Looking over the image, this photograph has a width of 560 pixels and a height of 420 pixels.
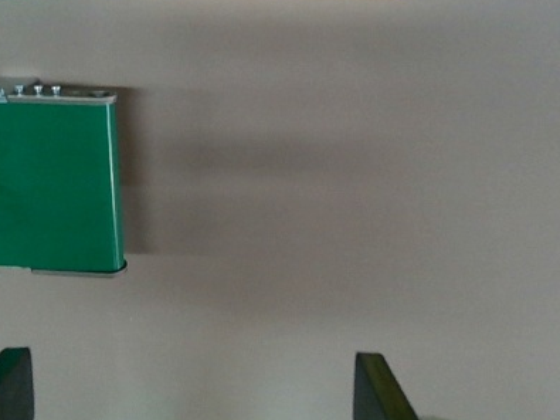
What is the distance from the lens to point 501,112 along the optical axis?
19.07 inches

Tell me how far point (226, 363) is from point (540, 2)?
45.9 cm

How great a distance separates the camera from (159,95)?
470 mm

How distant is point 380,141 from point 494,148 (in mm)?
101

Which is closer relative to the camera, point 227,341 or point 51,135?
point 51,135

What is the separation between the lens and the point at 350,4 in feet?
1.44

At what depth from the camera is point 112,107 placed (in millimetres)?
412

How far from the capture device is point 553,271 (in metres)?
0.56

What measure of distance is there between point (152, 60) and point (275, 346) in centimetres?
32.6

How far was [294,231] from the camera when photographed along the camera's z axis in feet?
1.76

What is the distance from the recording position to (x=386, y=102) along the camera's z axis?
1.567 ft

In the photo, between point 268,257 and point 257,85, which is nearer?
point 257,85

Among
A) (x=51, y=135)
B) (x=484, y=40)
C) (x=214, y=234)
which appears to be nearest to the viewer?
(x=51, y=135)

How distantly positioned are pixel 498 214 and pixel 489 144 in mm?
73

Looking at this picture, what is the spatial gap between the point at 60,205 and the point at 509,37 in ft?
1.30

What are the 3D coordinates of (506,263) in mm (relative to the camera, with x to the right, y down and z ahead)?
(218, 50, 555)

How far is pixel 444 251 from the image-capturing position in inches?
21.57

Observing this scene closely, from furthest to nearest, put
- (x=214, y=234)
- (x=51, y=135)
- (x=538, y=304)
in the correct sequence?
(x=538, y=304) > (x=214, y=234) > (x=51, y=135)

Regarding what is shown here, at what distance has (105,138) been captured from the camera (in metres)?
0.42

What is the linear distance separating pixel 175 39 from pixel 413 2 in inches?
7.77

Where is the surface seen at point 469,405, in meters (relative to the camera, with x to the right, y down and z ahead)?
(0.207, 0.213, 0.639)

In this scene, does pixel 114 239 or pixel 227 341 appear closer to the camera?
pixel 114 239

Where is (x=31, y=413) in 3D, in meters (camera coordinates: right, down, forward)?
(-0.068, 0.055, 0.148)
